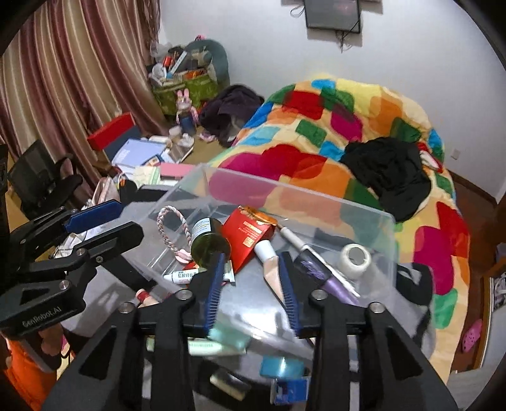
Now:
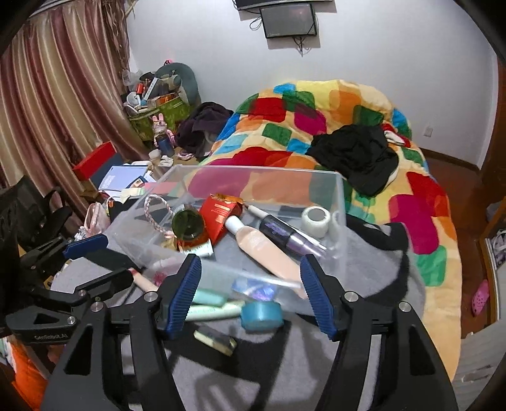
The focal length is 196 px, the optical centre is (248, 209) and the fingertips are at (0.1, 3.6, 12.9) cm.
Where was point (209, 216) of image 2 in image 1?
[235, 235]
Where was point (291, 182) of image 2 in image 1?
[330, 209]
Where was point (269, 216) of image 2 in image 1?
[306, 251]
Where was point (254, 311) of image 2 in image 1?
[277, 368]
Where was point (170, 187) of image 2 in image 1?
[190, 185]
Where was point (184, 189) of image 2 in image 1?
[206, 190]
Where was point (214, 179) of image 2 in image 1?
[245, 188]
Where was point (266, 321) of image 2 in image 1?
[287, 378]
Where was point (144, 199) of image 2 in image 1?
[158, 209]
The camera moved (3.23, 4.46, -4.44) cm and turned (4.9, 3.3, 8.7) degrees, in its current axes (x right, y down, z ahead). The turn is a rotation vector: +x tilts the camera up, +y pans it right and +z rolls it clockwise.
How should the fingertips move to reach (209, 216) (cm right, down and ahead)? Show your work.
Match in image 1: (235, 235)
Lens distortion: small
With the camera's turn undone = (235, 235) rotated by (-4.9, -3.3, -8.7) degrees = (229, 255)
Shift in y = 255 - 216 = 39 px
Pixels from centre = 255 - 209 = 46 px
Depth = (focal length * move down - pixels from centre * move ahead) / shift = (196 * 4.46 - 46 * (-4.44)) / 39 = (874.16 - (-204.24)) / 39 = 1078.4 / 39 = 27.7 cm
Right of the camera ~ -5.7 cm
Down from the camera ~ 1.0 cm
From the fingertips = (right, down, depth) - fingertips = (-5.7, 1.0, 27.7) - (0.1, 3.6, 12.9) = (-5.8, -2.6, 14.8) cm
Between the fingers? no
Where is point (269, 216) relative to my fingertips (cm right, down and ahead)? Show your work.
Match in image 1: (306, 251)
Lens distortion: small
With the camera's turn undone = (306, 251) rotated by (-4.9, -3.3, -8.7) degrees = (302, 259)
Shift in y = 259 - 216 = 43 px
Pixels from centre = 259 - 209 = 50 px
Depth = (focal length * move down - pixels from centre * move ahead) / shift = (196 * 4.46 - 50 * (-4.44)) / 43 = (874.16 - (-222)) / 43 = 1096.16 / 43 = 25.5 cm
Right of the camera = (x - centre x) * depth / focal length = (269 - 248) * 25.5 / 196 = 2.7 cm
Down from the camera = (y - centre y) * depth / focal length = (216 - 209) * 25.5 / 196 = 0.9 cm
From the fingertips = (right, down, depth) - fingertips = (2.7, 0.9, 25.5) - (0.1, 3.6, 12.9) = (2.6, -2.7, 12.6) cm
Between the fingers? no
